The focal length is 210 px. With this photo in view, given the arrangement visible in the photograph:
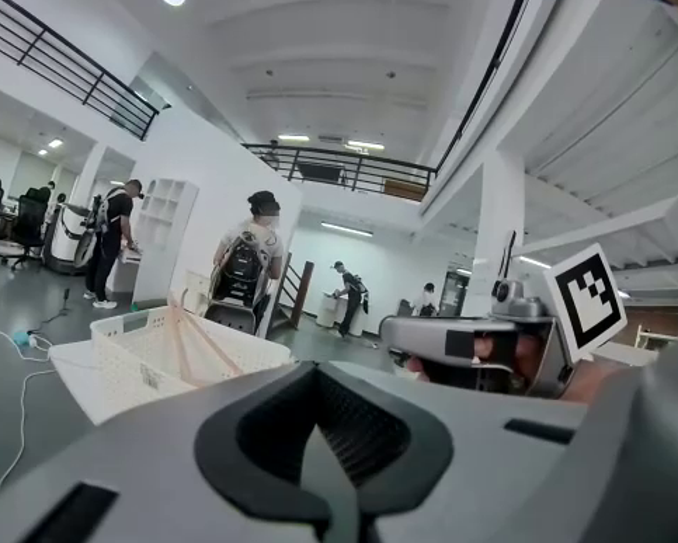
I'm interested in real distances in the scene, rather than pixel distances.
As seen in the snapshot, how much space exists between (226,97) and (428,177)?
5.971m

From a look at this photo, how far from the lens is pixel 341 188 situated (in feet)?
13.286

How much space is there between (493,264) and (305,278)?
3.102 m

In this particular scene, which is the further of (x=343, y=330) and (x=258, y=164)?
(x=343, y=330)

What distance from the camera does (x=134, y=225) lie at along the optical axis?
8.785 feet

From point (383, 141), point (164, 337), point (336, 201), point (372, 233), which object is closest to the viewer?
point (164, 337)

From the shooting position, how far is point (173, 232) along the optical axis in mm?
2426

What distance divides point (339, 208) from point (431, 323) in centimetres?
411.1

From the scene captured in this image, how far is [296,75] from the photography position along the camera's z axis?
14.045 feet

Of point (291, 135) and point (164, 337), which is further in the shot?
point (291, 135)

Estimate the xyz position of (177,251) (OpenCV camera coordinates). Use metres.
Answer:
(-2.357, -0.272, 2.581)

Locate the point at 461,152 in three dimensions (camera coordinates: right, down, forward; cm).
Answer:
(123.4, -115.7, 179.7)

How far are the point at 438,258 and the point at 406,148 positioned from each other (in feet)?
14.092

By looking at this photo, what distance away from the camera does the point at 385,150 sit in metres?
7.090

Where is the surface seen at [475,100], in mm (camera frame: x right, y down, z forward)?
(1741, -2063, 1949)

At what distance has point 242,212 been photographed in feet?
8.568

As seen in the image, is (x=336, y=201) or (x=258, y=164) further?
(x=336, y=201)

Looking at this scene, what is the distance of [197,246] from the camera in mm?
2607

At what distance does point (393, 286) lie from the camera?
5015mm

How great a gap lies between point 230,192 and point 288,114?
530.7cm

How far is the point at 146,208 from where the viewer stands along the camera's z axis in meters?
2.436

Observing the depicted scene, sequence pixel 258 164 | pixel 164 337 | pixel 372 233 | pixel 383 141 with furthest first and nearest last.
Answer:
pixel 383 141, pixel 372 233, pixel 258 164, pixel 164 337

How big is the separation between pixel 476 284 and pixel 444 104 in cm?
443.0
